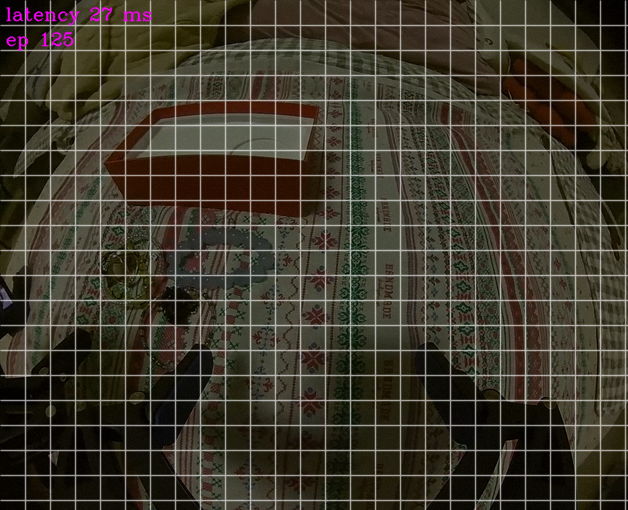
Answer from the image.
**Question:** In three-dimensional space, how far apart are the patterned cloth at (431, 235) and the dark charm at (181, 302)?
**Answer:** 20.5 cm.

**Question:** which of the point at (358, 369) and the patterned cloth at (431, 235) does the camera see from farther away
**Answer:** The patterned cloth at (431, 235).

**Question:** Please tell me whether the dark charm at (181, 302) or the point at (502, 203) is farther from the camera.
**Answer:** The point at (502, 203).

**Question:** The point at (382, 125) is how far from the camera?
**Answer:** 25.7 cm.

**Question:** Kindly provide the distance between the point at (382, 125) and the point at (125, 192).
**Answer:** 30.1 cm.

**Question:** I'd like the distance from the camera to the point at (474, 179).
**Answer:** 24.0 cm.

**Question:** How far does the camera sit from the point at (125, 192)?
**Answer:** 16.5 cm.

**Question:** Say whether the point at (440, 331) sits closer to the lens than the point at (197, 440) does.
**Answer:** No.

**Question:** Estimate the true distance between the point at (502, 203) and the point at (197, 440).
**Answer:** 38.5 cm.

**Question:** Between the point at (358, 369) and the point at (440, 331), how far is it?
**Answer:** 6.8 cm.

